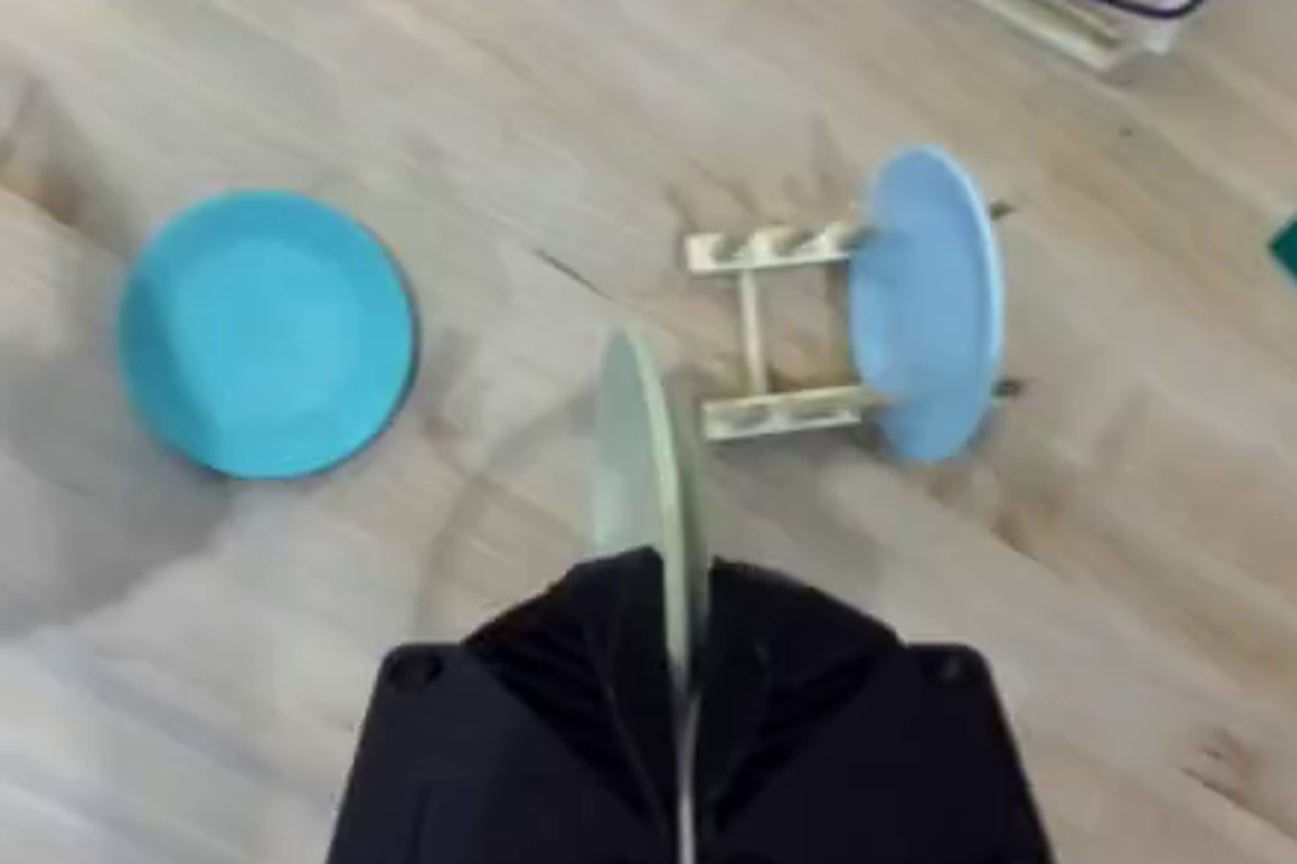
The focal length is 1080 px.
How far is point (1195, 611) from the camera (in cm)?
48.3
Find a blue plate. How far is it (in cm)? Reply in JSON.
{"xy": [263, 319], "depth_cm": 43.3}
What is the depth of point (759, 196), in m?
0.452
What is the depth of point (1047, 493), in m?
0.473
